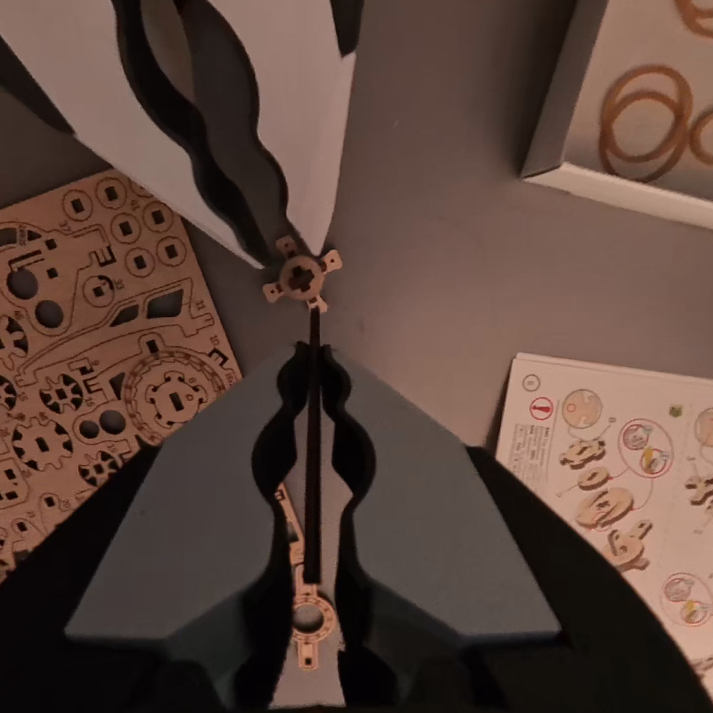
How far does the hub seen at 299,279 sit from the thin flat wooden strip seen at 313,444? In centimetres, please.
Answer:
Approximately 7.6 cm
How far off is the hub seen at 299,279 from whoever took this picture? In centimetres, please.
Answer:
Approximately 18.1 cm
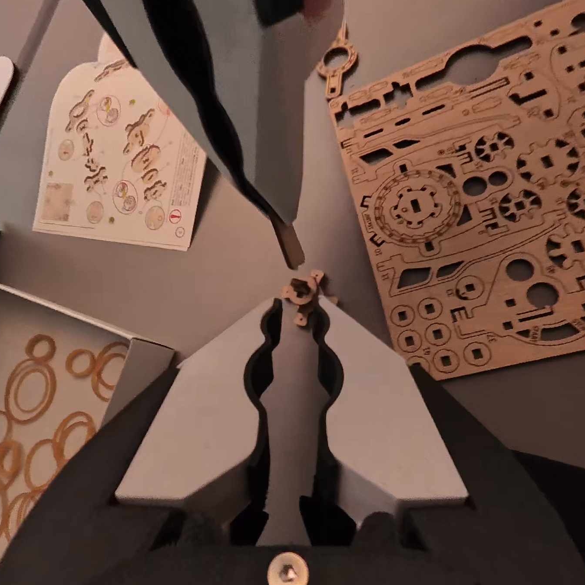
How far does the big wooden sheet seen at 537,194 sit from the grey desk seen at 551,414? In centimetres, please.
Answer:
Approximately 9.5 cm
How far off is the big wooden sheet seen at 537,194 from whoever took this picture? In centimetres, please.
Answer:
Approximately 15.9 cm
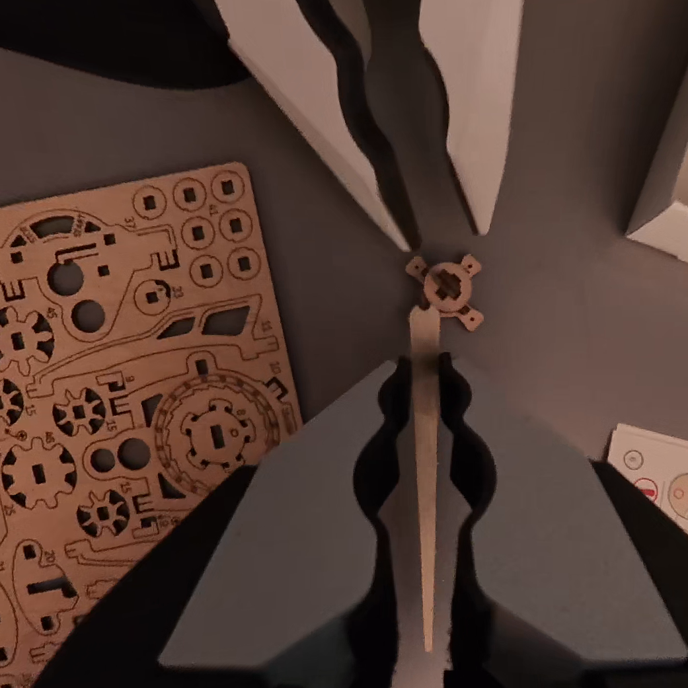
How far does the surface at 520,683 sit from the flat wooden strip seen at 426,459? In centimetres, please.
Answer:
Approximately 9.8 cm
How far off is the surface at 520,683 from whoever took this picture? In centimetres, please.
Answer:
Approximately 6.3 cm
